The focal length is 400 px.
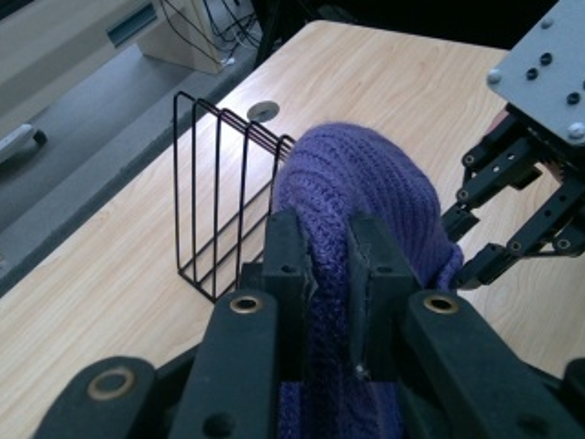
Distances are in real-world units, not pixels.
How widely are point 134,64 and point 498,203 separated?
2008 mm

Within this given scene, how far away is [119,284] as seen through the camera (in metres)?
0.445

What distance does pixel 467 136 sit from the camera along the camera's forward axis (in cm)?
48.2

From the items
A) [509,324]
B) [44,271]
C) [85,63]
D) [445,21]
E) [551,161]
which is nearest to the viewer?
[551,161]

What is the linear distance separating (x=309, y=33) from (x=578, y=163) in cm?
58.6

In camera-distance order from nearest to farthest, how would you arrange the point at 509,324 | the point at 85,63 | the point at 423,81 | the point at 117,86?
the point at 509,324
the point at 423,81
the point at 85,63
the point at 117,86

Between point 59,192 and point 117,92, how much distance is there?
622mm

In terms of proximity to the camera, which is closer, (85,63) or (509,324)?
(509,324)

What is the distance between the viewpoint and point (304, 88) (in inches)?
23.65

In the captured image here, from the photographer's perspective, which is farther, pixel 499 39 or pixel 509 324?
pixel 499 39

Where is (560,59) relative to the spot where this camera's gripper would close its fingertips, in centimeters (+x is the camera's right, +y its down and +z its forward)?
(10.7, -7.5, 5.7)

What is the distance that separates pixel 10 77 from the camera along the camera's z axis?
1162 mm

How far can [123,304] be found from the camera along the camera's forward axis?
1.403ft

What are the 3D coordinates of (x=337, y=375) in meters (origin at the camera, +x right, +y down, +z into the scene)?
(0.010, 0.037, 0.093)

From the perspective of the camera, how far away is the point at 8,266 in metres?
1.308

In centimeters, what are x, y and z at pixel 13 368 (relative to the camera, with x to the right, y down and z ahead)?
(-29.4, 15.7, 40.5)

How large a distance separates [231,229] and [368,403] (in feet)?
1.241

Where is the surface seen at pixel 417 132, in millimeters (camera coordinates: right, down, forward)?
(156, -108, 500)

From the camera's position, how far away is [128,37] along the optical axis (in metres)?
1.412

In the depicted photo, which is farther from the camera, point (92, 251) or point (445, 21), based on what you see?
point (445, 21)

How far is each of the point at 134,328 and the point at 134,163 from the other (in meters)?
1.234

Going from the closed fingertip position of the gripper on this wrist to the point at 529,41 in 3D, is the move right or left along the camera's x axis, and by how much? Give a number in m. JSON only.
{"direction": "right", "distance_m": 0.100}

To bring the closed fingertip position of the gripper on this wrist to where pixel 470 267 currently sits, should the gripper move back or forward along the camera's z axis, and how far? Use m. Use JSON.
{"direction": "forward", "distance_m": 0.123}

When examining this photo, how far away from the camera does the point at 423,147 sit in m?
0.484

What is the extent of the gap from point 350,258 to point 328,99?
51.5 cm

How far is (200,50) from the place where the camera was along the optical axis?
5.500ft

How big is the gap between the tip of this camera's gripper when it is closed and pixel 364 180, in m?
0.025
